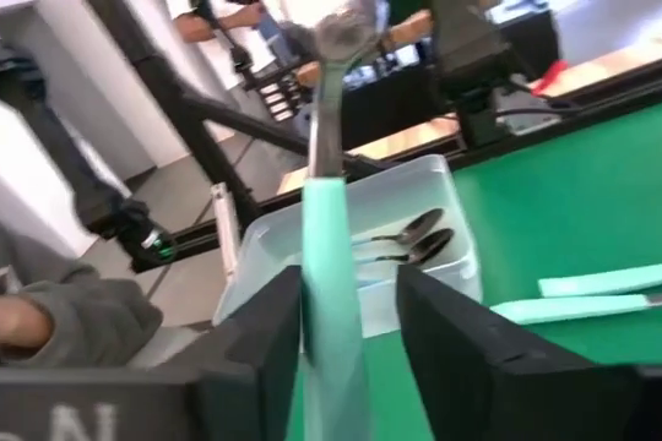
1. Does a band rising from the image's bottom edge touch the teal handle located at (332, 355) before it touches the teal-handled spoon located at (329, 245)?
Yes.
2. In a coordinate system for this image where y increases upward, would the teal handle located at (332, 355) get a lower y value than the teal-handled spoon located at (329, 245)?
Yes.
